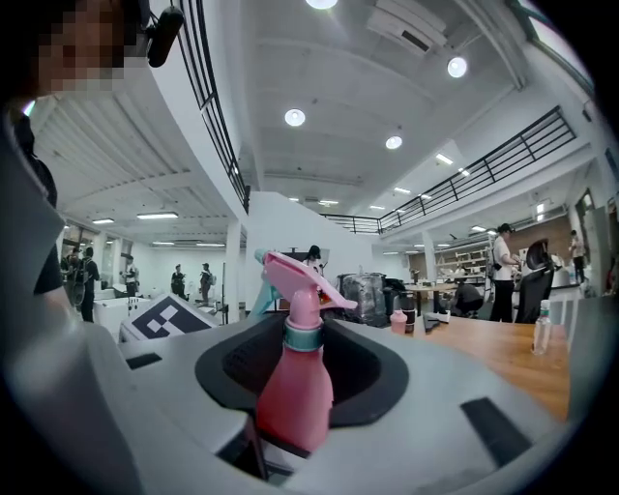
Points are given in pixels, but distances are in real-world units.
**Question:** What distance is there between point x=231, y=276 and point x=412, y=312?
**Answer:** 116.5 inches

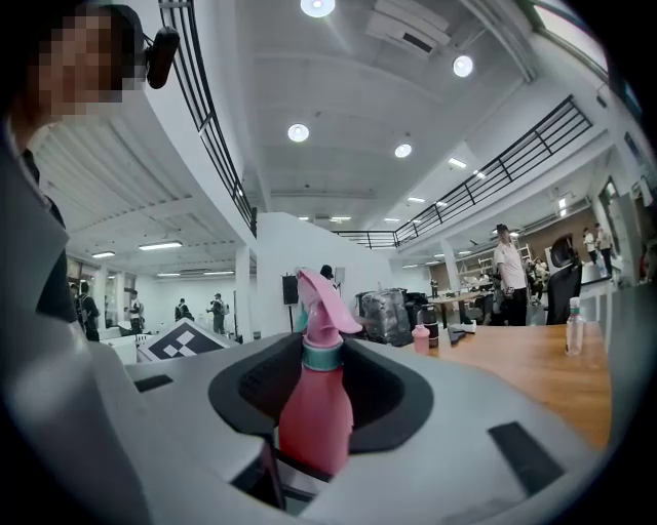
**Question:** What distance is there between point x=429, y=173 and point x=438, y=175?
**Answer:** 16.5 inches

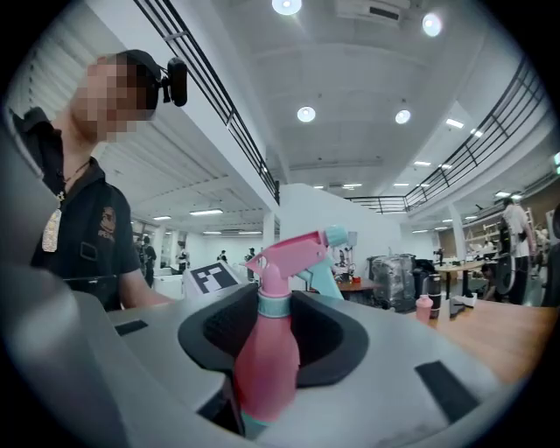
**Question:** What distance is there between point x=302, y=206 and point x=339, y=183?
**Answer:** 125.4 inches

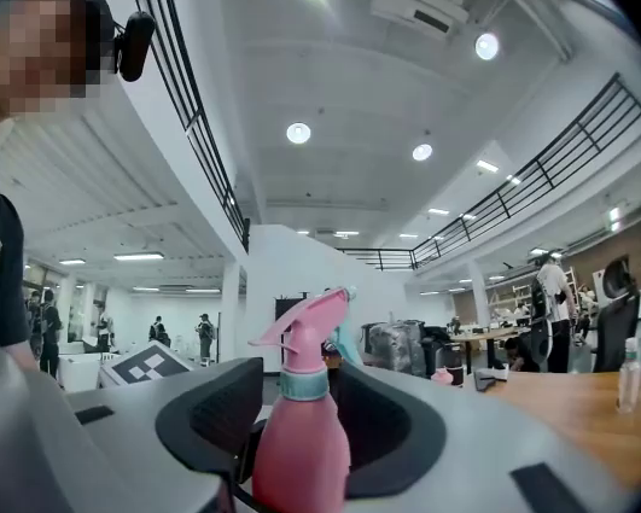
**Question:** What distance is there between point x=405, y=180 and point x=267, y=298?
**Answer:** 178.0 inches

